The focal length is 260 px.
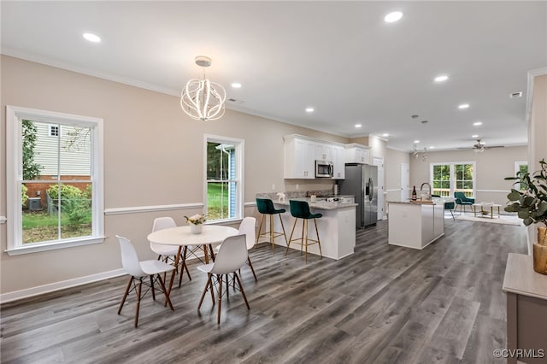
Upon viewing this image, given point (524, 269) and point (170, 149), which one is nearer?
point (524, 269)

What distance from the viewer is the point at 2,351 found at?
2010 millimetres

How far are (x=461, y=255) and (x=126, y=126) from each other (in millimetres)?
5932

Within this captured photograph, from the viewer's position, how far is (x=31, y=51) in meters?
2.85

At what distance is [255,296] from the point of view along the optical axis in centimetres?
297

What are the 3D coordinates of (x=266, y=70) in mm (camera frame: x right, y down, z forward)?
(-94, -1445, 3340)

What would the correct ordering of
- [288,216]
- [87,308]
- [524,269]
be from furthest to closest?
[288,216], [87,308], [524,269]

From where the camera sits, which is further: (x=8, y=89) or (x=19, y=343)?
(x=8, y=89)

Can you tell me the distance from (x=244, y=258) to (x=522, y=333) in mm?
2037

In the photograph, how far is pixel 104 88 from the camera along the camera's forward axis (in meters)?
3.43

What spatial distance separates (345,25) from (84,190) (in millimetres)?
3657

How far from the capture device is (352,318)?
2.51 meters

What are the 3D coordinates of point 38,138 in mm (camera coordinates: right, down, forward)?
(-2804, -516, 3082)

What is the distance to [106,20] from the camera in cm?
229

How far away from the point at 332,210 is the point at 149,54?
3447 millimetres

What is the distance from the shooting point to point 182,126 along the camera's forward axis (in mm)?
4191

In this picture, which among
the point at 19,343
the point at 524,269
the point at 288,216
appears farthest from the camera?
the point at 288,216

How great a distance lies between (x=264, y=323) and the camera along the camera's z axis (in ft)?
7.91

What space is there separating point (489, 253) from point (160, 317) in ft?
18.2

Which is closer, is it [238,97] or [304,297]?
[304,297]

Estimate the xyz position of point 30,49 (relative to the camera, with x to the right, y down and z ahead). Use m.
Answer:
(-2.66, -1.44, 2.82)

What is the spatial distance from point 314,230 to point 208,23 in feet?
11.8

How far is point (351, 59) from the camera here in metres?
3.00
